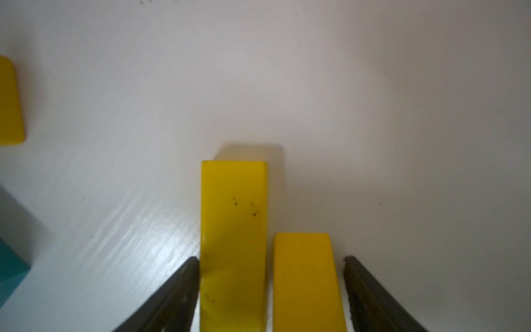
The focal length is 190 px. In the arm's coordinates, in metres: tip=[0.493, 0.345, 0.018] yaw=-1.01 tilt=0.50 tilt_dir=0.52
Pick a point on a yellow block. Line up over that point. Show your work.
Yellow block: at (233, 181)
Spot straight below the gripper: (270, 268)
Offset right in the picture ~ -0.018 m
Offset up in the picture ~ 0.042 m
Picture right, in the arm's axes = (cos(yaw), sin(yaw)) = (cos(-1.01), sin(-1.01)) = (0.532, -0.847)
Picture up, in the arm's axes = (-sin(yaw), cos(yaw)) = (0.847, 0.532)
Move = offset right * picture right + offset up * picture up = -0.018 * (0.532, -0.847) + 0.042 * (0.847, 0.532) = (0.026, 0.038) m
Target = tip + move = (0.493, 0.345) + (0.026, 0.038) = (0.519, 0.383) m
Distance to move = sqrt(0.026**2 + 0.038**2) = 0.046 m
Lined up to begin with (within 0.02 m)? 0.046 >= 0.02, so no
